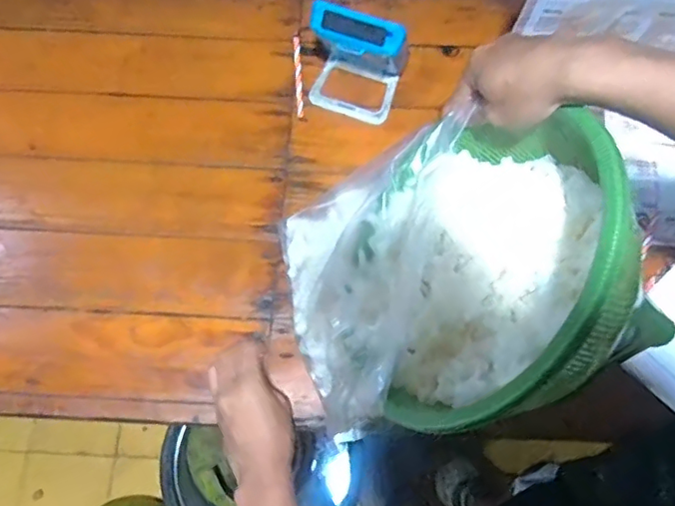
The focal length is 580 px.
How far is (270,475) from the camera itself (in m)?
0.489

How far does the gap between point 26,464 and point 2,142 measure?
93.3 centimetres

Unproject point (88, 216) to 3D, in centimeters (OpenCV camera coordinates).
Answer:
(-28.2, -4.2, 65.4)

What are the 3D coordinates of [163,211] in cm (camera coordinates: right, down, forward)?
(-19.9, -4.8, 66.1)

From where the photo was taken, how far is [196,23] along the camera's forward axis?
28.24 inches

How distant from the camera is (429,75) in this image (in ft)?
2.326

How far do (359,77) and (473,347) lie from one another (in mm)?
368

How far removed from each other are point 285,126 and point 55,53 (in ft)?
0.953

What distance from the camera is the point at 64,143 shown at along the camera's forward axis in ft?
2.208

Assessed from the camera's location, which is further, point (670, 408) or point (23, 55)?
point (23, 55)

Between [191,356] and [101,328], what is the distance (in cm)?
10.4

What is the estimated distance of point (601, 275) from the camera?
0.345 metres

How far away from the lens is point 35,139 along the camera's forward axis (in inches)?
26.51

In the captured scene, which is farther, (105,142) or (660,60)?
(105,142)

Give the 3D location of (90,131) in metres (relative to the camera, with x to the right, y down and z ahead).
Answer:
(-0.289, -0.143, 0.676)

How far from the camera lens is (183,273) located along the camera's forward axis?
2.097 feet

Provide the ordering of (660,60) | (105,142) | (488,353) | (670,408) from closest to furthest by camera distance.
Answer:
(660,60) < (488,353) < (670,408) < (105,142)

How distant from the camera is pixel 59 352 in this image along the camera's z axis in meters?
0.614

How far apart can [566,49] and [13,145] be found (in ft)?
1.980

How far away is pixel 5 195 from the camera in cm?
65.6

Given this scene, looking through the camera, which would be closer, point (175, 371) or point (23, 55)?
point (175, 371)

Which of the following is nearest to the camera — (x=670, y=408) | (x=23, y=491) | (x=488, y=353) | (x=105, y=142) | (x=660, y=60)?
(x=660, y=60)

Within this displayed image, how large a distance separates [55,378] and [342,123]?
0.423m
